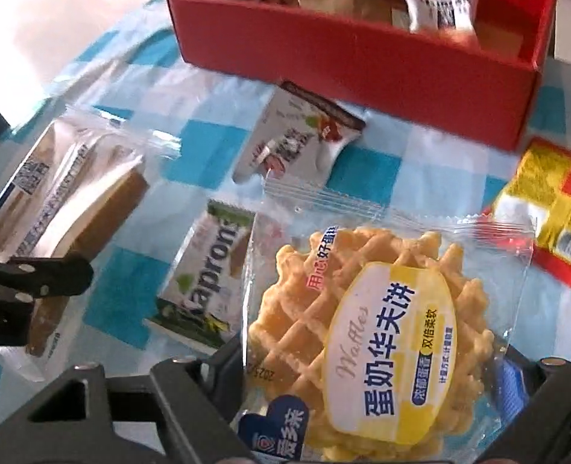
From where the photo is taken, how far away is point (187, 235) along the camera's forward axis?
26.1cm

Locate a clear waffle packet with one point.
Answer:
(379, 324)

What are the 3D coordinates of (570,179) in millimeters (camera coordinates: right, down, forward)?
(167, -32, 227)

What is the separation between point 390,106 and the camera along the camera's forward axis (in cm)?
29.2

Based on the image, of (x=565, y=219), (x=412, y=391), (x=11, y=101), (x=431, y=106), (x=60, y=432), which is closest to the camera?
(x=60, y=432)

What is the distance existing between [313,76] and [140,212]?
0.15m

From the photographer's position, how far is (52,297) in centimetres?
17.9

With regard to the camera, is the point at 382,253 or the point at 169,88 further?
the point at 169,88

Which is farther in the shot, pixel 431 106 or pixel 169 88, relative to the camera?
pixel 169 88

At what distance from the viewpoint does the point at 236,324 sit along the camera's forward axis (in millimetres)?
230

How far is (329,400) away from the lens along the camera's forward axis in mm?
106

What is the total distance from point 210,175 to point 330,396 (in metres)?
0.22

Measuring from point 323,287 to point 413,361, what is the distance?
3.3cm

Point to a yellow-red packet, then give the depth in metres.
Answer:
(561, 210), 0.217 metres

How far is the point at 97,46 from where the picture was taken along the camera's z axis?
1.394 feet

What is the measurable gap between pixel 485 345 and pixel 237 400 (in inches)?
2.60

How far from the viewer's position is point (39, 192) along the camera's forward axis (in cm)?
22.1

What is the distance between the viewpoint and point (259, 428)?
4.09 inches

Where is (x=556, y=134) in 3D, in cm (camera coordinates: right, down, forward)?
(18.7, -7.0, 26.9)
